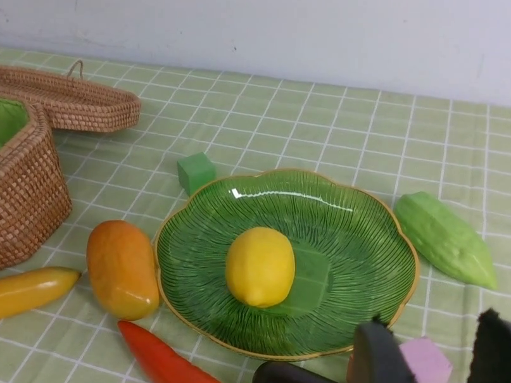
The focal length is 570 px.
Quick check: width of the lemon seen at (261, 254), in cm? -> 6.5
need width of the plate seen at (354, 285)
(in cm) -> 24.9
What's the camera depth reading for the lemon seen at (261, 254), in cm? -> 52.9
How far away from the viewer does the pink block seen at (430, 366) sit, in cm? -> 46.3
